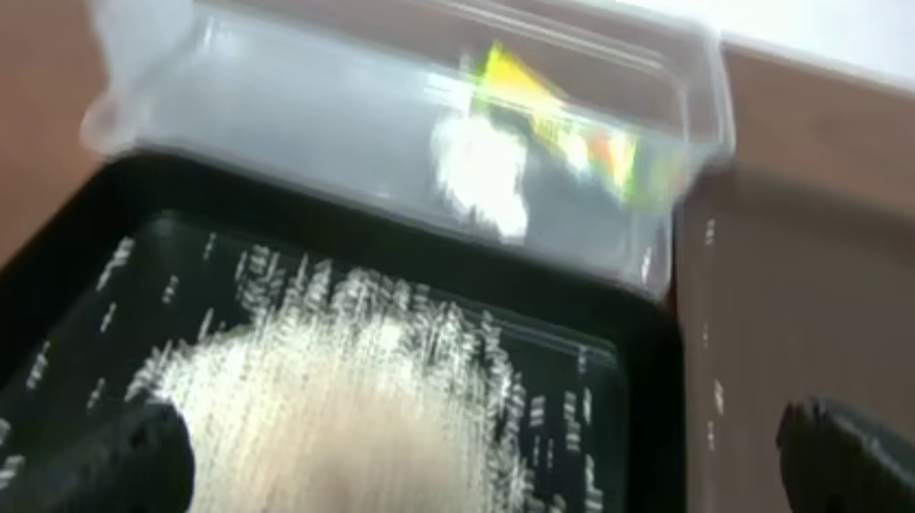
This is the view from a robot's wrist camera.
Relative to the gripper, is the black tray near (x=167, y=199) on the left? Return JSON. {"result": true}
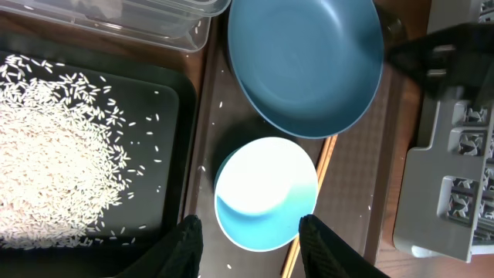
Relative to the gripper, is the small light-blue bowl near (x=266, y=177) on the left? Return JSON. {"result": false}
